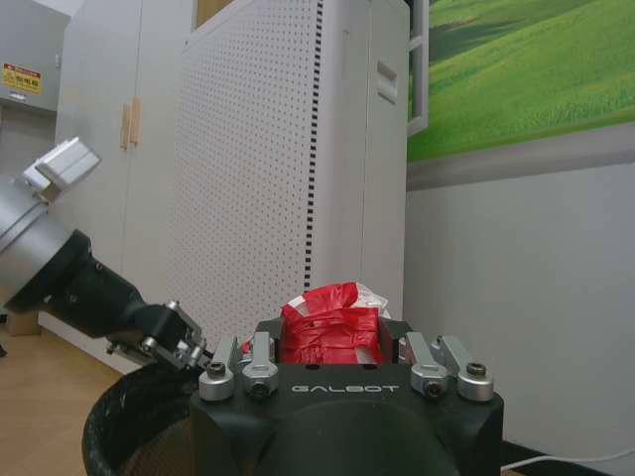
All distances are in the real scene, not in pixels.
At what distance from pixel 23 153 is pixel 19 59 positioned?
503 mm

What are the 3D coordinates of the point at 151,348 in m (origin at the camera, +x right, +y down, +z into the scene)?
(-0.114, 0.077, 0.273)

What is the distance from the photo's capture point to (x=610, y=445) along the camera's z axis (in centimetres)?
77.2

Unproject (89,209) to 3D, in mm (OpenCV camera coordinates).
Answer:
(-933, -128, 1618)

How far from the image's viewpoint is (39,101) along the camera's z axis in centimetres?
217.5

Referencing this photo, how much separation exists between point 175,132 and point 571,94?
964 millimetres

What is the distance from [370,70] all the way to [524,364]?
739 mm

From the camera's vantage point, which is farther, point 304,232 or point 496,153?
point 496,153

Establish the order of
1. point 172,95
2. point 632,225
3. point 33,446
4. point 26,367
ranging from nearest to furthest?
point 632,225, point 33,446, point 172,95, point 26,367

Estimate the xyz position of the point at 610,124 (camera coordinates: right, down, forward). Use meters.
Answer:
(0.627, -0.244, 0.809)

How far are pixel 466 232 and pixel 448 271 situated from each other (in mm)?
113

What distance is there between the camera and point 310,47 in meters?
0.696

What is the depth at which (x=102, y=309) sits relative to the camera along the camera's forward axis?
0.288 metres

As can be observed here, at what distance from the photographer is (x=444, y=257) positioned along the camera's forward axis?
41.33 inches

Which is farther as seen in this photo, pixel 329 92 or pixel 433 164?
pixel 433 164

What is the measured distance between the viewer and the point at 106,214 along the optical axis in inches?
58.36

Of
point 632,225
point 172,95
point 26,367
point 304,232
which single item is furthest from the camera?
point 26,367

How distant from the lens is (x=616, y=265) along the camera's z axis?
78.5 cm

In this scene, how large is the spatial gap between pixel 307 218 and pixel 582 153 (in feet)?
2.109

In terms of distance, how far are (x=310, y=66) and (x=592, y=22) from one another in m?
0.660

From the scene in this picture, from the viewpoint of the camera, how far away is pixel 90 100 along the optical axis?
5.693 feet

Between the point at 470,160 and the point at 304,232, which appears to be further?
the point at 470,160

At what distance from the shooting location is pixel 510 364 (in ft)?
3.002
